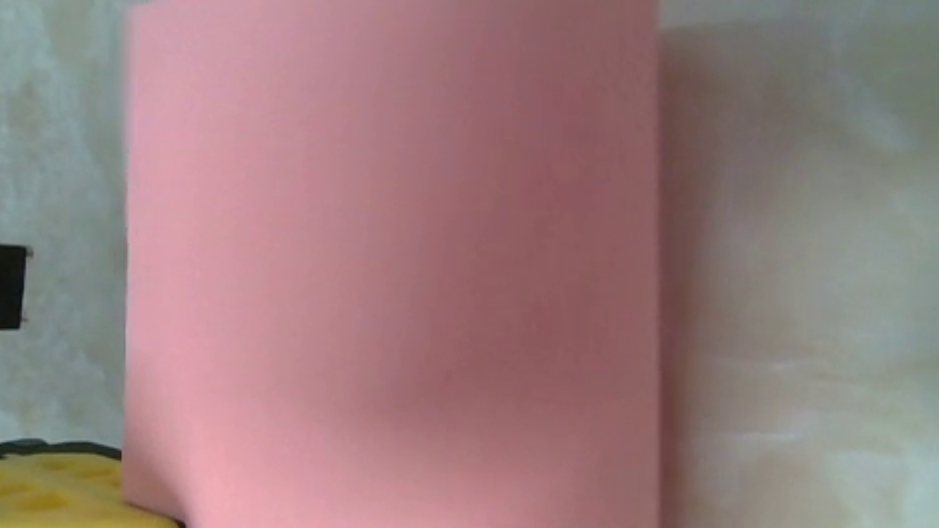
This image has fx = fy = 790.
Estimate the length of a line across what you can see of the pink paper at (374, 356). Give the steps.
Physical span ~ 9.3 cm
Edge pixels: (128, 356), (656, 356)
Span in the image = 656 - 128 = 528 px
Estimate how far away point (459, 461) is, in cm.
11.7
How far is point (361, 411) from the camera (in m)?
0.119
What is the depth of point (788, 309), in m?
0.132
